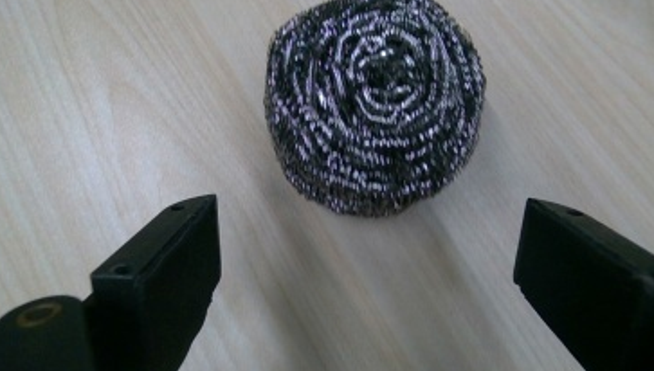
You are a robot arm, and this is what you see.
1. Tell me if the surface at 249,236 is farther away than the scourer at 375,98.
yep
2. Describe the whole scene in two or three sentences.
A round, shiny metal scourer sits on a pale wood-grain surface. Two black gripper fingers reach in from the lower left and lower right, open and apart from each other.
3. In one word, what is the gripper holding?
Nothing
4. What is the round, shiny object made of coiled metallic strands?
A metal scourer
